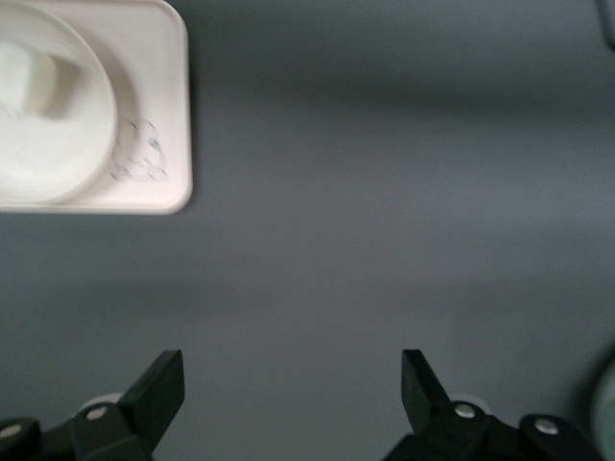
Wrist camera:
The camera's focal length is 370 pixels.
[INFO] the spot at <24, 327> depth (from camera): 44.1cm
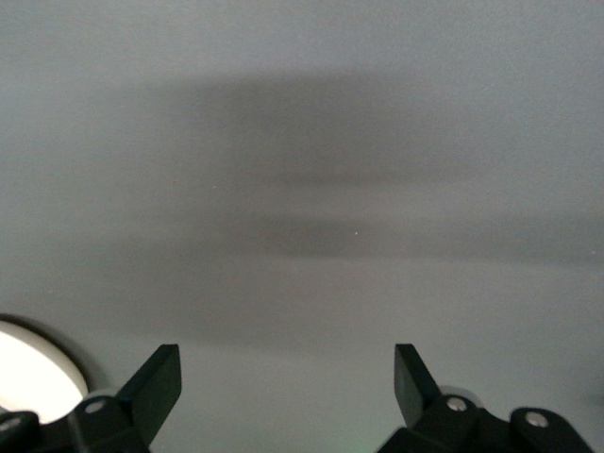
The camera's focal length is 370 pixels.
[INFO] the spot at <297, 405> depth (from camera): 41.1cm
